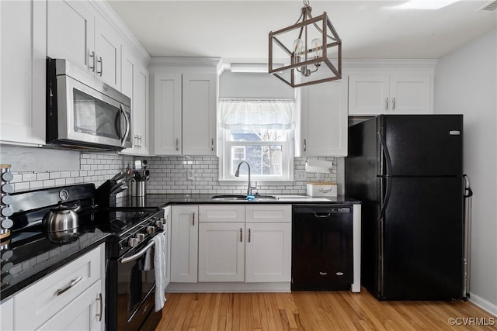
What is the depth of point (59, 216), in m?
1.55
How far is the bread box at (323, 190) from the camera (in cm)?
308.5
